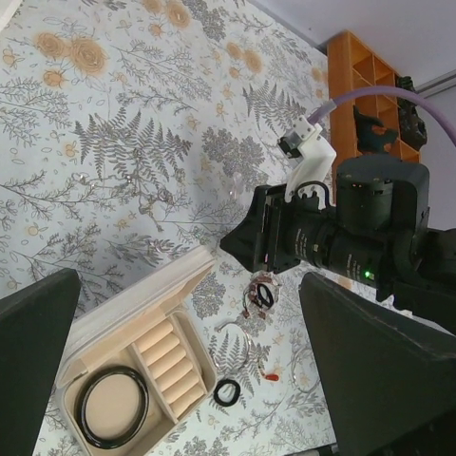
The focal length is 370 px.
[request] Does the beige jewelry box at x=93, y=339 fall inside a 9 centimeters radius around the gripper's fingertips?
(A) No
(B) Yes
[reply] A
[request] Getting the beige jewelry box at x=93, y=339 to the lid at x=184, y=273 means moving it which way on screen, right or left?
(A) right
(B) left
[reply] A
